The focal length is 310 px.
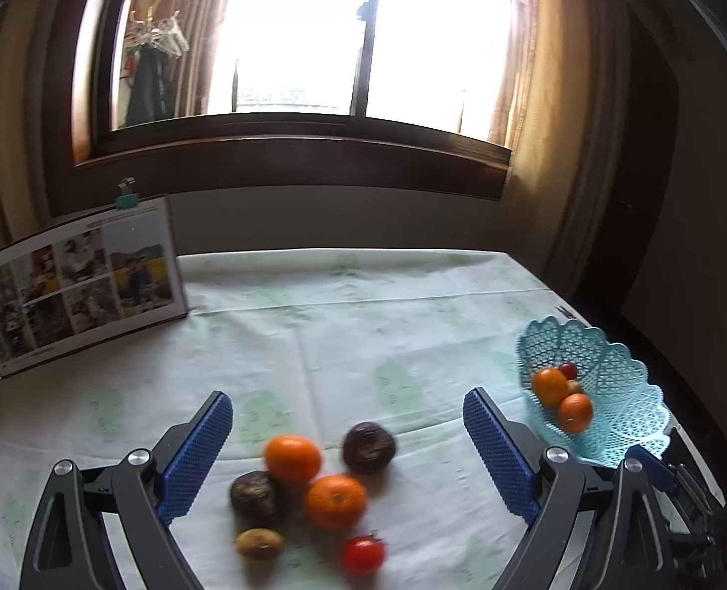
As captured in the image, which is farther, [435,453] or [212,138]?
[212,138]

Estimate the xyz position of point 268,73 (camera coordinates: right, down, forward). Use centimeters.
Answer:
(-23.5, -57.8, 61.1)

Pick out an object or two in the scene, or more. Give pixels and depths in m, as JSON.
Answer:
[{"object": "red tomato", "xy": [363, 554], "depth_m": 0.130}, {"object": "table", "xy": [351, 327], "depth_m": 0.342}]

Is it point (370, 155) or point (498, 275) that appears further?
point (370, 155)

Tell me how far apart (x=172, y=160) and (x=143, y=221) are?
390mm

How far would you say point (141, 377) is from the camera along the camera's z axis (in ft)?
0.757

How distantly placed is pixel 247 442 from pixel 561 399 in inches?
11.62

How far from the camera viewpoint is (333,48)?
613 mm

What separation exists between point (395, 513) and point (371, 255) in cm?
36.7

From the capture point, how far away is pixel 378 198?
74.7 cm

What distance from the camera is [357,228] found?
0.767m

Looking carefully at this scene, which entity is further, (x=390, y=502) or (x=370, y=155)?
(x=370, y=155)

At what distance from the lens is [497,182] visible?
0.838 metres

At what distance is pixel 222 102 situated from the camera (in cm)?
160.9

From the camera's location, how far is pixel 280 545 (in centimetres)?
13.2

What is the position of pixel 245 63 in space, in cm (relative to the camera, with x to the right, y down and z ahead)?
(-29.4, -60.9, 58.2)

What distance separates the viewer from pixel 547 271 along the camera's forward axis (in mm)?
856

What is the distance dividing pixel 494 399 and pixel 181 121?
84.9cm
